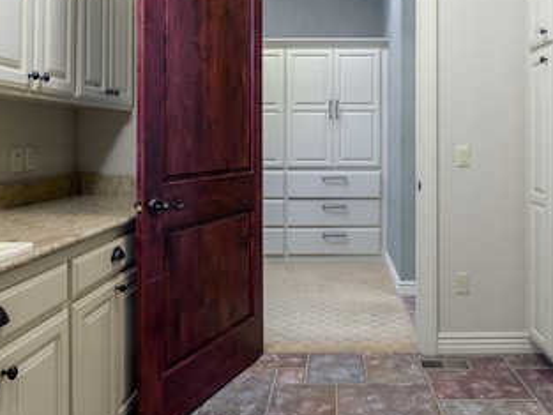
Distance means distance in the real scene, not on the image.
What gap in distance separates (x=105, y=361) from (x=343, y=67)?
3.54 m

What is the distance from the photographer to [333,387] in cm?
247

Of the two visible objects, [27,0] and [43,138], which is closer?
[27,0]

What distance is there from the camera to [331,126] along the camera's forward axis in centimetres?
481

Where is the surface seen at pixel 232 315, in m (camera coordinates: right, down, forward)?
(-0.19, 0.50, 2.59)

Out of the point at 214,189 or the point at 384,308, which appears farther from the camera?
the point at 384,308

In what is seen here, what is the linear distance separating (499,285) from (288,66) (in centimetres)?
290

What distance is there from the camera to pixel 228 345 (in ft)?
8.40

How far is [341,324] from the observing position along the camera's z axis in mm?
3316

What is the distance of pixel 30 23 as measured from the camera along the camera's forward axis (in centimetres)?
187

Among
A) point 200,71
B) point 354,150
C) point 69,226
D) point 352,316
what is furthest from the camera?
point 354,150

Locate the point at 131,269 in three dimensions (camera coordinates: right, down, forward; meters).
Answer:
(-0.54, 0.22, 2.11)

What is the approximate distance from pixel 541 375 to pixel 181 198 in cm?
190

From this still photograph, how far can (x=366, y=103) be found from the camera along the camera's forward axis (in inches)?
186

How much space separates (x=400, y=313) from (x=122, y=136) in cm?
205

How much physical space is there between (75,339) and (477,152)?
2035 millimetres

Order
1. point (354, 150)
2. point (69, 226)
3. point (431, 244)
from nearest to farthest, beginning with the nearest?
point (69, 226), point (431, 244), point (354, 150)

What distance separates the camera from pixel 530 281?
262cm

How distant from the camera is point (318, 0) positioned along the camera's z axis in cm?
506

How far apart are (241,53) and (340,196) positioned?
2.58 metres

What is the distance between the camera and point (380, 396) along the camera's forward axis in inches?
93.4

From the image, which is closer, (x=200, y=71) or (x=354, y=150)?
(x=200, y=71)

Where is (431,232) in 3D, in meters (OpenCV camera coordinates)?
(0.83, 0.13, 2.71)
